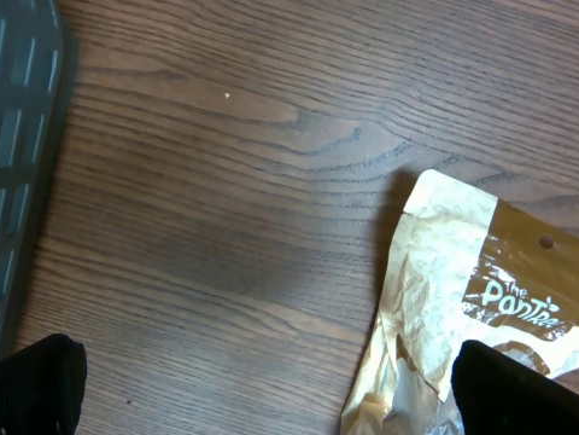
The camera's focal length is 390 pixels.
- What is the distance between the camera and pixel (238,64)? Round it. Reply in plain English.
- Somewhere near 24 centimetres.
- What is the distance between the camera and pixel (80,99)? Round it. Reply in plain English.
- Somewhere near 23 centimetres.
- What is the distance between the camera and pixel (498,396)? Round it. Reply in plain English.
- Somewhere near 8 centimetres.
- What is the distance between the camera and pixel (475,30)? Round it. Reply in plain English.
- Somewhere near 24 centimetres.
